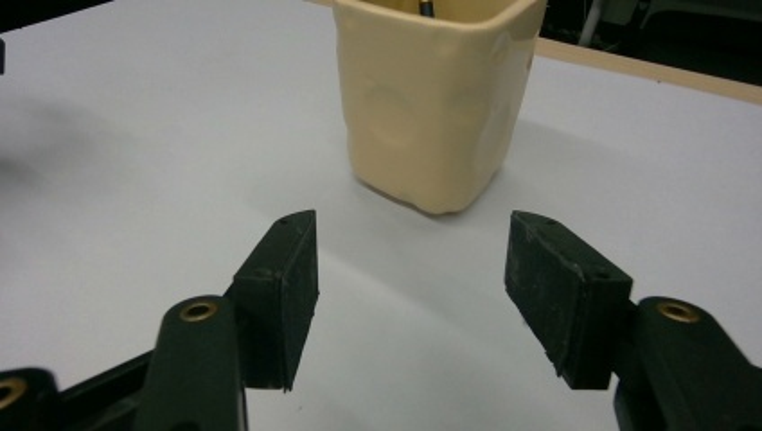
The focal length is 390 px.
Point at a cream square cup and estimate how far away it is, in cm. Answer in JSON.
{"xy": [435, 72], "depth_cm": 16.2}
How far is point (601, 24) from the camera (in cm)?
144.7
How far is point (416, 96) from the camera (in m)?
0.17
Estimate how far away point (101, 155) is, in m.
0.28
